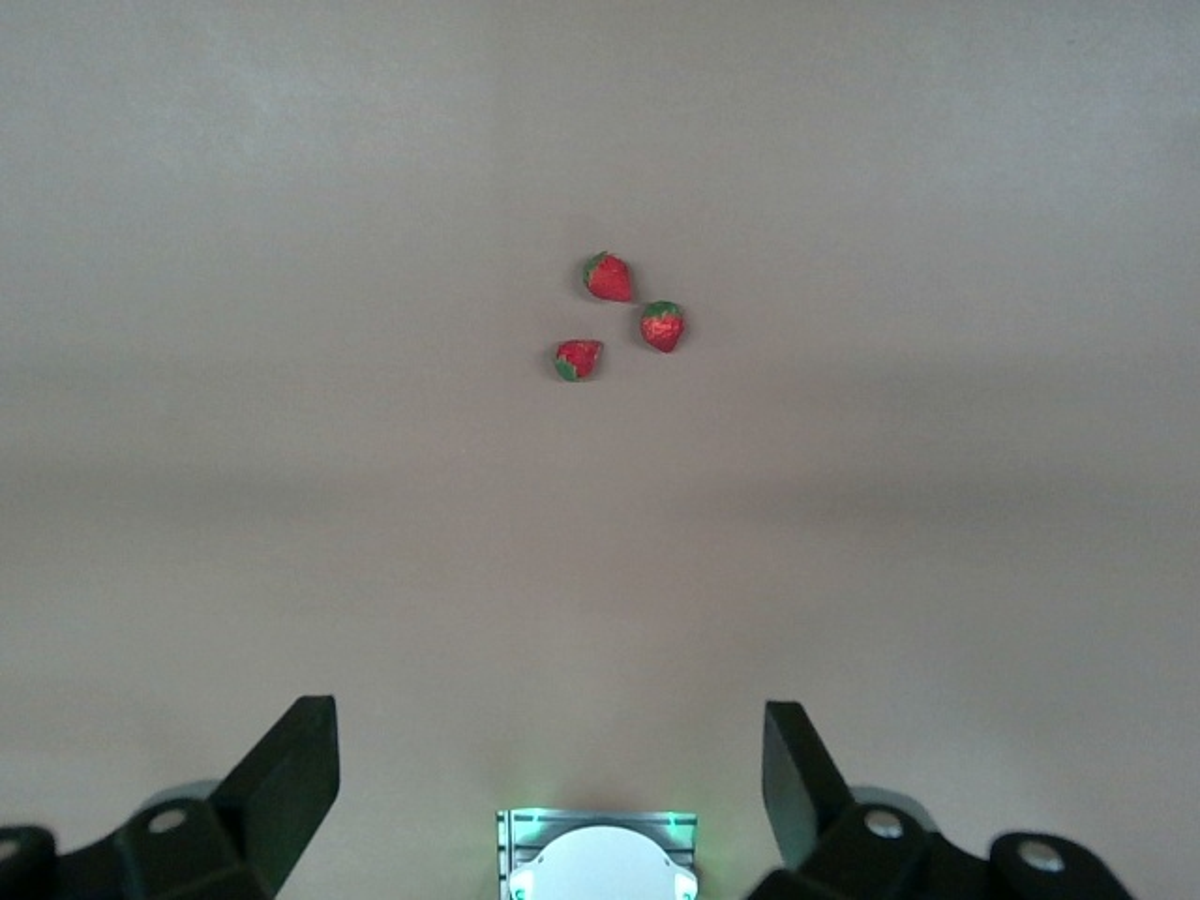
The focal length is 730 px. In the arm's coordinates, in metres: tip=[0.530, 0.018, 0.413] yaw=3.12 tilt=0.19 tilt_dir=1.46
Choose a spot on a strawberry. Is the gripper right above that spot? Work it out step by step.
Strawberry: pixel (664, 323)
Where the gripper would land: (593, 370)
Error right in the image ≈ 0.052 m
Error up in the image ≈ 0.036 m
Image right, in the arm's axes = (cos(yaw), sin(yaw)) = (cos(3.12), sin(3.12)) = (-1.000, 0.022)
Image up, in the arm's axes = (-sin(yaw), cos(yaw)) = (-0.022, -1.000)
Move = error right × image right + error up × image up = 0.052 × (-1.000, 0.022) + 0.036 × (-0.022, -1.000) = (-0.053, -0.035) m
Target = tip + move = (0.530, 0.018) + (-0.053, -0.035) = (0.477, -0.017) m
Length of the move = √((-0.053)² + (-0.035)²) = 0.064 m
Lined up (within 0.02 m)? 0.064 ≥ 0.02, so no
